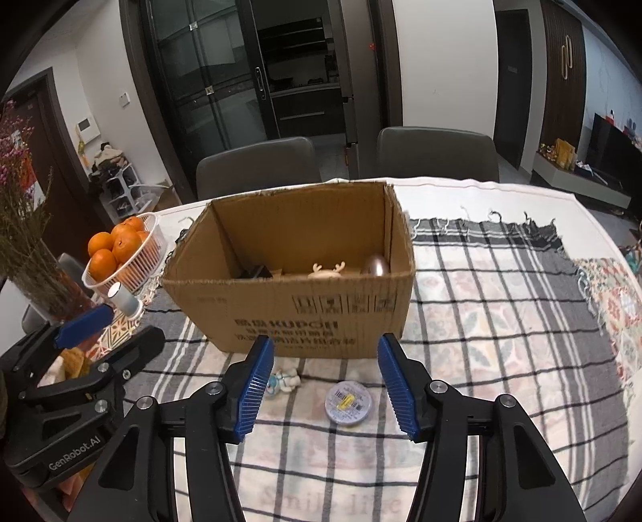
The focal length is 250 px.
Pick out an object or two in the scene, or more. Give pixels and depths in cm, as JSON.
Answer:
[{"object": "round tin", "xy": [348, 402], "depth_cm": 23.7}]

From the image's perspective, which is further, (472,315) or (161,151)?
(161,151)

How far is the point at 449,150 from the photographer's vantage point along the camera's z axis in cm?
55.7

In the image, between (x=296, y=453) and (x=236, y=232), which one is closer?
(x=296, y=453)

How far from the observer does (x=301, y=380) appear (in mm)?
278

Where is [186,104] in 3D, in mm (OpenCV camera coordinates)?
(-901, -1120, 1127)

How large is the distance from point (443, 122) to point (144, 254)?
4.869 ft

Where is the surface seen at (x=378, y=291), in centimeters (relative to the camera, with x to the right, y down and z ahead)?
(4.0, 1.1, 18.1)

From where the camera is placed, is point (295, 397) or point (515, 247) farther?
point (515, 247)

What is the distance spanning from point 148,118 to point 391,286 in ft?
6.05

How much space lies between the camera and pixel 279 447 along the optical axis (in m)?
0.22

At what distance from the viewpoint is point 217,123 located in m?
1.27

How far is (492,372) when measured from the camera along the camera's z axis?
23.9 centimetres

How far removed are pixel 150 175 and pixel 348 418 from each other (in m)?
2.00

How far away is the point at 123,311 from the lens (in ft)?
1.18

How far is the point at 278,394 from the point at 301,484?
4.50 inches

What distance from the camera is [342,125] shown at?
280.1cm

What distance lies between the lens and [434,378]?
0.829 feet
